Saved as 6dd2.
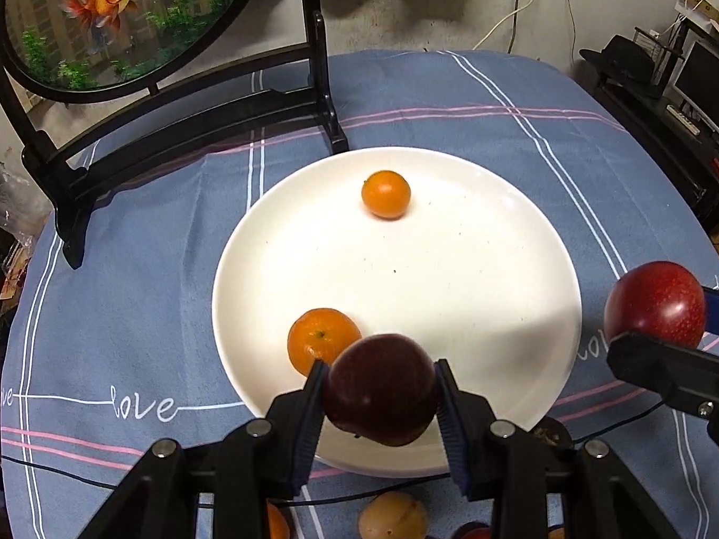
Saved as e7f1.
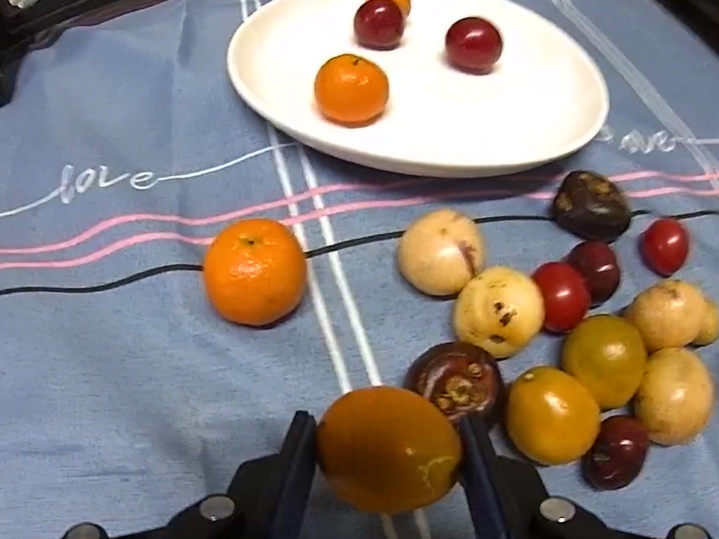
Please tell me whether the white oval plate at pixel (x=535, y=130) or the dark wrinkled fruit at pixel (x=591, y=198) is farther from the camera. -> The white oval plate
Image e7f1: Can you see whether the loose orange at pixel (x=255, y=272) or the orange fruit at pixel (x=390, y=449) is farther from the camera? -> The loose orange
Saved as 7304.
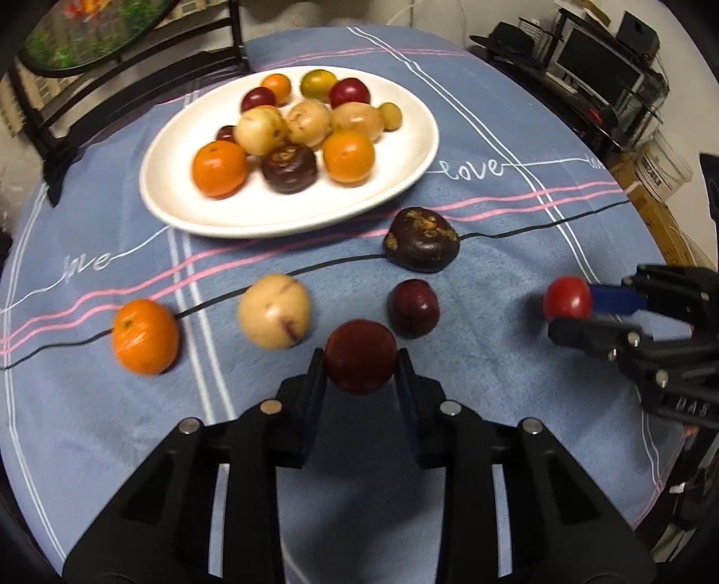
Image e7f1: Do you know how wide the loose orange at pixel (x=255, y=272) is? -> 4.4cm
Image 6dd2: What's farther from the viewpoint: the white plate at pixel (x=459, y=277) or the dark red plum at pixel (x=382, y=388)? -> The white plate
